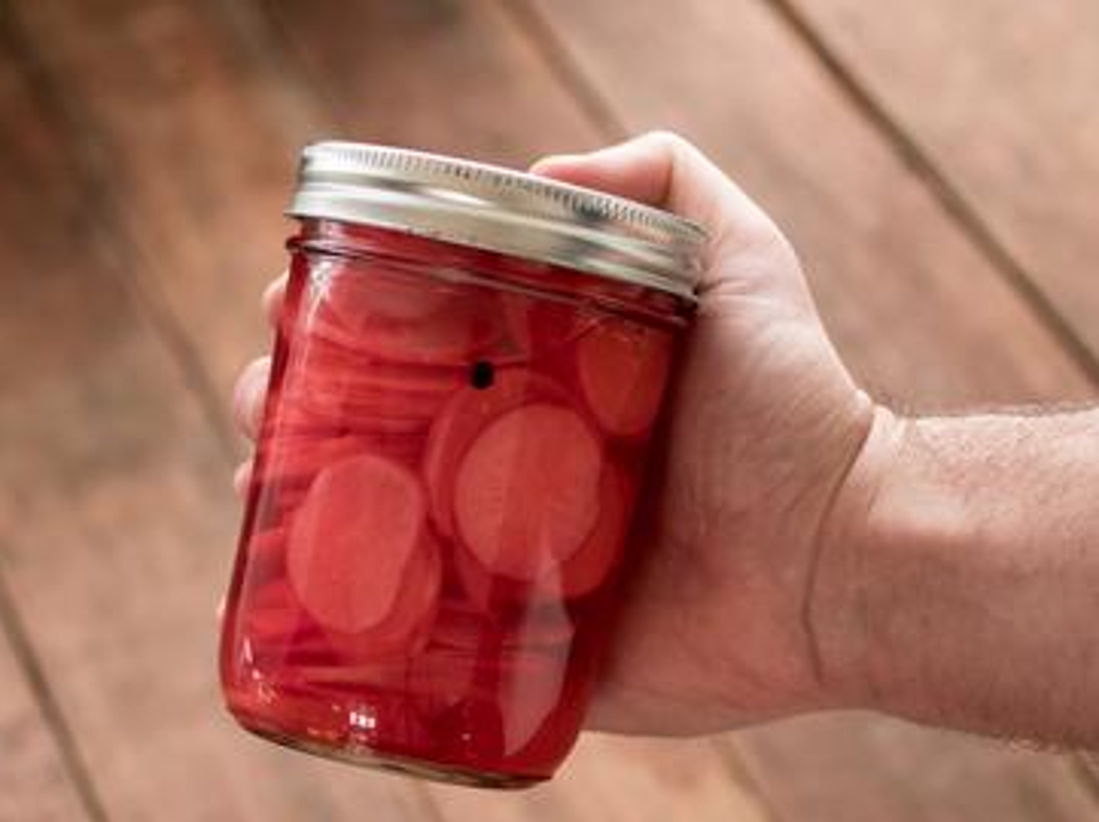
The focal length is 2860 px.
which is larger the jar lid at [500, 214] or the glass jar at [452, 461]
The glass jar
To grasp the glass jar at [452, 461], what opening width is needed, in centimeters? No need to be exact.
8 centimeters
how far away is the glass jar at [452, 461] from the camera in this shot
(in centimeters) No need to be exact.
59 centimeters
